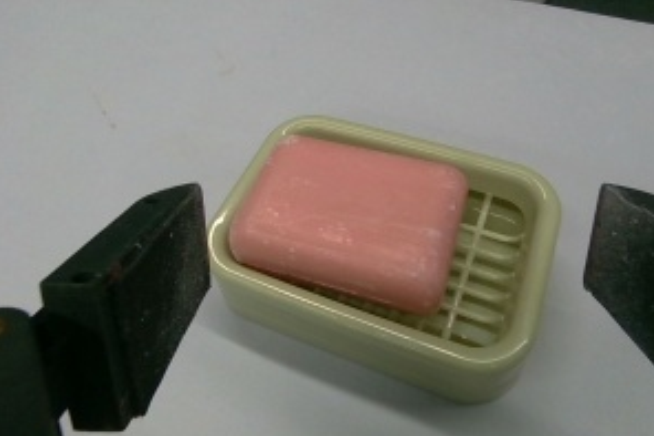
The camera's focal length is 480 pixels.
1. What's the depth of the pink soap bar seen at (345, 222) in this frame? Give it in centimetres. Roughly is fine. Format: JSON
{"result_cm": 16}
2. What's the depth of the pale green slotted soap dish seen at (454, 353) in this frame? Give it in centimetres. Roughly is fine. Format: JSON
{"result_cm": 15}
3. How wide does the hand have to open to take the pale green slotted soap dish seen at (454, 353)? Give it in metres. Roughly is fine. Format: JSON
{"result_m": 0.12}
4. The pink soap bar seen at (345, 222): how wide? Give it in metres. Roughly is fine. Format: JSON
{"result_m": 0.05}
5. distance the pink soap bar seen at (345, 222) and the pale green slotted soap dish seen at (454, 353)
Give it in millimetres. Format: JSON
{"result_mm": 54}
